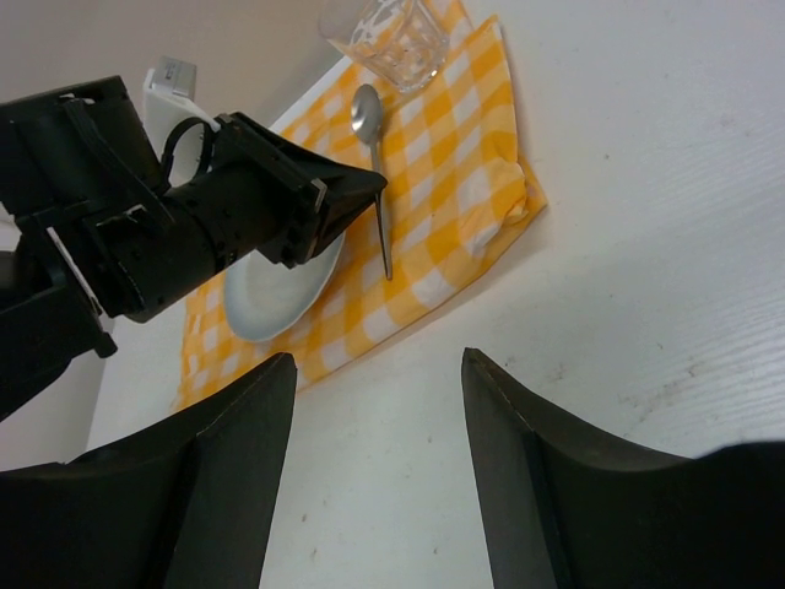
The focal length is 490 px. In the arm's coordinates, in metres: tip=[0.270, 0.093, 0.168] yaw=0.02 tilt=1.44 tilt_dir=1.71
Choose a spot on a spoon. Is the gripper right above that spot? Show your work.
Spoon: pixel (367, 114)
Where the gripper would land: (584, 441)
Error right in the picture: about -0.117 m
Error up in the picture: about 0.299 m
Picture right, in the arm's axes = (cos(yaw), sin(yaw)) = (cos(0.02), sin(0.02)) = (1.000, 0.020)
Picture up, in the arm's axes = (-sin(yaw), cos(yaw)) = (-0.020, 1.000)
Move = error right * picture right + error up * picture up = -0.117 * (1.000, 0.020) + 0.299 * (-0.020, 1.000) = (-0.123, 0.297) m
New position = tip + move = (0.270, 0.093) + (-0.123, 0.297) = (0.147, 0.390) m
Length of the move = sqrt((-0.123)^2 + 0.297^2) = 0.321 m
Lined up (within 0.02 m)? 0.321 >= 0.02, so no
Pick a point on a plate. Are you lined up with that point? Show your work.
Plate: pixel (264, 296)
Where the gripper would land: (584, 441)
Error right in the picture: about -0.260 m
Error up in the picture: about 0.172 m
Picture right, in the arm's axes = (cos(yaw), sin(yaw)) = (cos(0.02), sin(0.02)) = (1.000, 0.020)
Picture up, in the arm's axes = (-sin(yaw), cos(yaw)) = (-0.020, 1.000)
Move = error right * picture right + error up * picture up = -0.260 * (1.000, 0.020) + 0.172 * (-0.020, 1.000) = (-0.263, 0.167) m
New position = tip + move = (0.270, 0.093) + (-0.263, 0.167) = (0.007, 0.260) m
Length of the move = sqrt((-0.263)^2 + 0.167^2) = 0.312 m
Lined up (within 0.02 m)? 0.312 >= 0.02, so no
